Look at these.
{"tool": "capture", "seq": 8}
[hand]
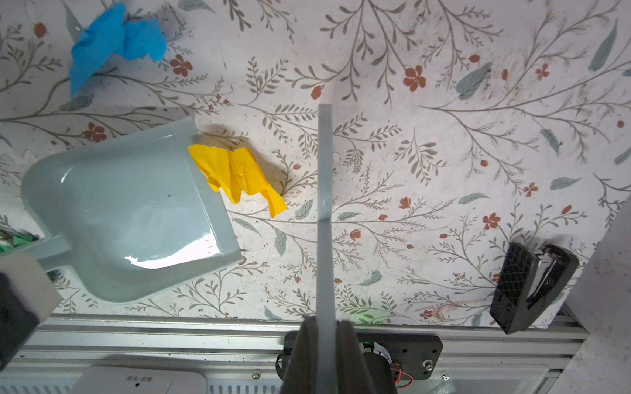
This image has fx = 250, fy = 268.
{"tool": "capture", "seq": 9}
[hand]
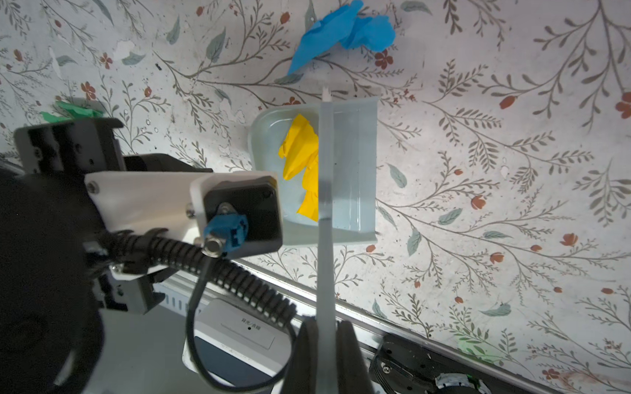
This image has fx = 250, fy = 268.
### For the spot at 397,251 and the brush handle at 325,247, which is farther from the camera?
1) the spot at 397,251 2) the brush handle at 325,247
1) the spot at 397,251

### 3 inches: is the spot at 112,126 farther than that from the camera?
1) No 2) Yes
2) Yes

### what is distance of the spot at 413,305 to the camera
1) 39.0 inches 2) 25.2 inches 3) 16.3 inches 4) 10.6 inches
4) 10.6 inches

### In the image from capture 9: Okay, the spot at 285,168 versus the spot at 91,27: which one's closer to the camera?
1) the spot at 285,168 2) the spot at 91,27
1) the spot at 285,168

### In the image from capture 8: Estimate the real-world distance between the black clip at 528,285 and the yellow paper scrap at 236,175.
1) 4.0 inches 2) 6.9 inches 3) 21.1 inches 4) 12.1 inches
4) 12.1 inches

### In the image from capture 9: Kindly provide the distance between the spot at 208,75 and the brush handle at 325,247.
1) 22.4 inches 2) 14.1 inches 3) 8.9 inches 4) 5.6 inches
3) 8.9 inches

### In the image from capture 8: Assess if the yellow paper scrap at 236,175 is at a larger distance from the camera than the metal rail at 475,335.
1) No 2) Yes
1) No

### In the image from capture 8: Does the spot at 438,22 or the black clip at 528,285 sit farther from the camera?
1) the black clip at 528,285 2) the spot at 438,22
1) the black clip at 528,285

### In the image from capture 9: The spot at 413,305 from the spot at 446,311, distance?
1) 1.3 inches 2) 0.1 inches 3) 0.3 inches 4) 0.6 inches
1) 1.3 inches

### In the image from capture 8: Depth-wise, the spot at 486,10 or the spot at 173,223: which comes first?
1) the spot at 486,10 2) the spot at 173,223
1) the spot at 486,10

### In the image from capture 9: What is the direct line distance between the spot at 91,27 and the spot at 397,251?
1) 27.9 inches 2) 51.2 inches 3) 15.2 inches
3) 15.2 inches

